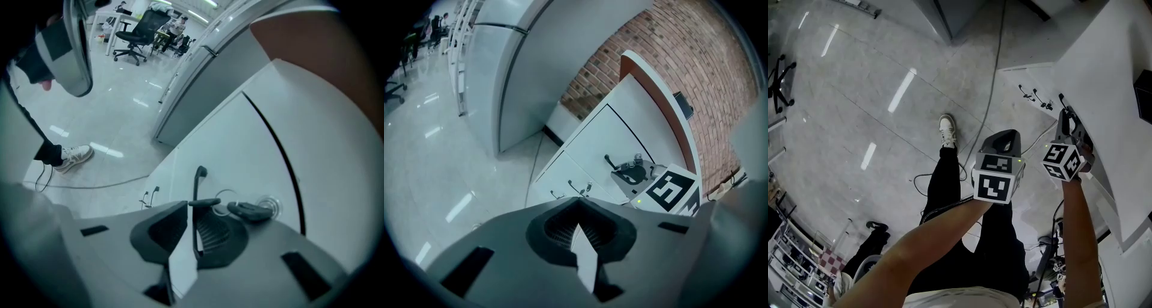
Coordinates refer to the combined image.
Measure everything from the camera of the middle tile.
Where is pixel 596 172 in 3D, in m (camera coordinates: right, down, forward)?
(0.065, 0.060, 0.284)

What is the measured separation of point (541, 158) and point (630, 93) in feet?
2.436

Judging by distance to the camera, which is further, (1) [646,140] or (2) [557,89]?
(2) [557,89]

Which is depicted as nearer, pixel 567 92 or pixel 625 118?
pixel 625 118

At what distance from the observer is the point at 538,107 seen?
0.535 metres

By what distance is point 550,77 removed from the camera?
38.1 cm

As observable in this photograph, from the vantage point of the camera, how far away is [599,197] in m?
0.340

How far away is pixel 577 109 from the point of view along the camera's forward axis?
2.407 feet

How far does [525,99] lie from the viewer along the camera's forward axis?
1.258 ft

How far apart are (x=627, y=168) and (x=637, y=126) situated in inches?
4.09

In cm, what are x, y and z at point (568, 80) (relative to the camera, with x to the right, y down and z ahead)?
(-5.7, -50.7, 54.1)

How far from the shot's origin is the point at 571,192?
40.0cm

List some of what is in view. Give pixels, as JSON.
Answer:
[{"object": "brick wall", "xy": [672, 72]}]

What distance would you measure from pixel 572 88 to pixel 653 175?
79.9cm

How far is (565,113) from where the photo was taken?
766 mm

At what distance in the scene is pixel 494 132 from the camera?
1.130 feet

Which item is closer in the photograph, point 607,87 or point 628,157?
point 628,157

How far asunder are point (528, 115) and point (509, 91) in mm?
255
